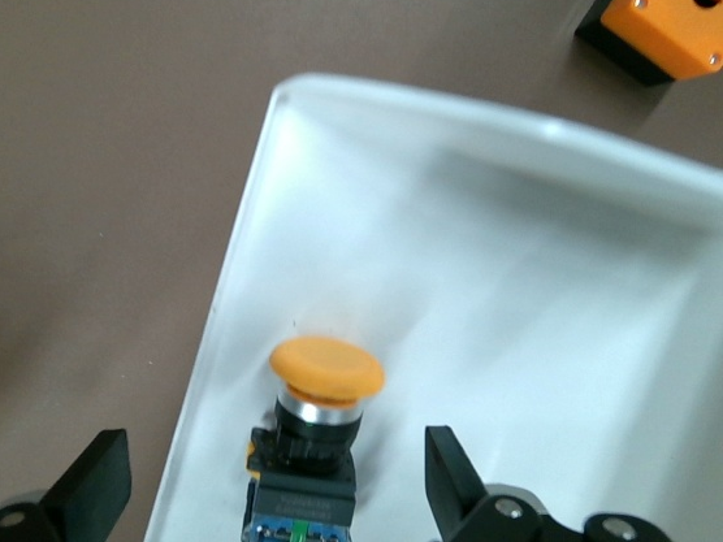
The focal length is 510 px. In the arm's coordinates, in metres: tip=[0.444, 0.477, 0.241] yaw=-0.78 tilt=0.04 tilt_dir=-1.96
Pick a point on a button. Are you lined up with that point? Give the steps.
Button: pixel (325, 408)
Spot straight below the gripper: (276, 435)
Gap right in the image ≈ 0.016 m
Gap up in the image ≈ 0.011 m
Image right, in the arm's axes = (cos(yaw), sin(yaw)) = (cos(-0.78), sin(-0.78)) = (0.711, -0.703)
Image up, in the arm's axes = (-sin(yaw), cos(yaw)) = (0.703, 0.711)
Move = gap right × image right + gap up × image up = 0.016 × (0.711, -0.703) + 0.011 × (0.703, 0.711) = (0.019, -0.003) m
Target = tip + move = (0.444, 0.477) + (0.019, -0.003) = (0.463, 0.474) m
Length of the move = √(0.019² + (-0.003)²) = 0.019 m
Lined up (within 0.02 m)? 0.019 < 0.02, so yes
